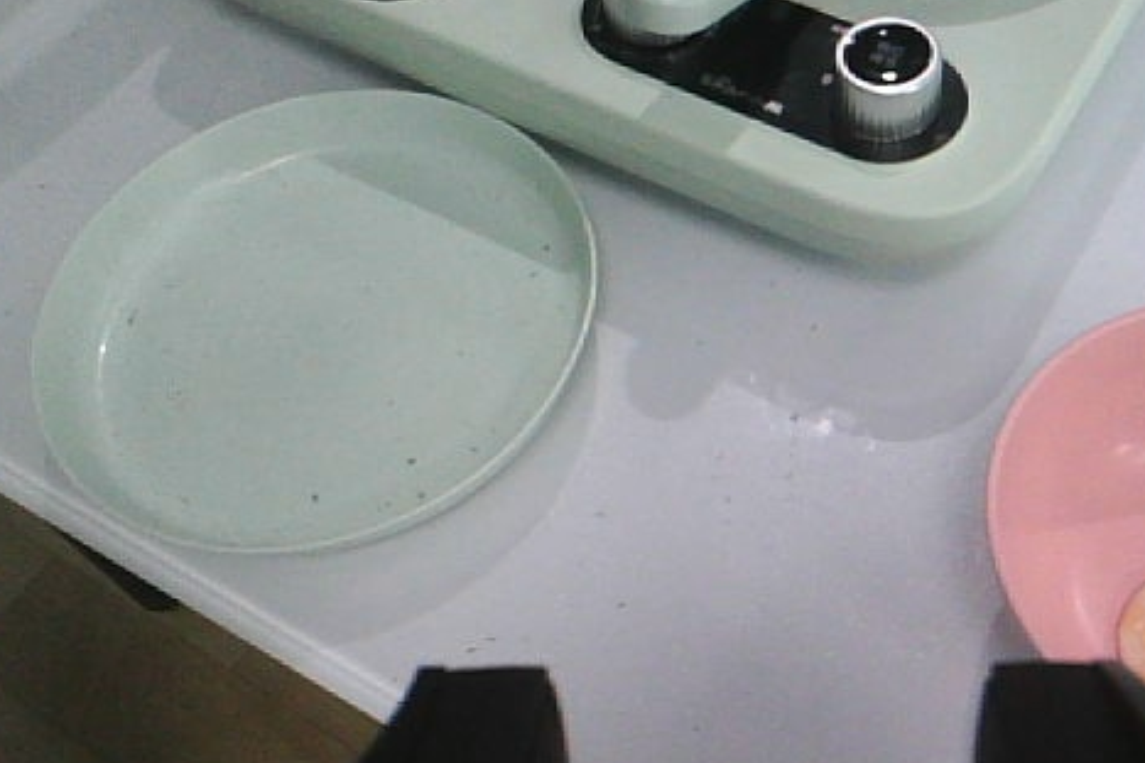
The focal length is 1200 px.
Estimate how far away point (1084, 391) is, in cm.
33.7
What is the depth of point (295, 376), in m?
0.41
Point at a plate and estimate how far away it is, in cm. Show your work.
Position in the image: (322, 320)
Edge pixels: (40, 321), (589, 321)
Apparent span = 589 − 40 = 549 px
Real span ≈ 18.1 cm
Distance from the camera = focal length × real span / apparent span = 1200 × 18.1 / 549 = 39.6 cm
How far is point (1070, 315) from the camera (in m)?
0.41
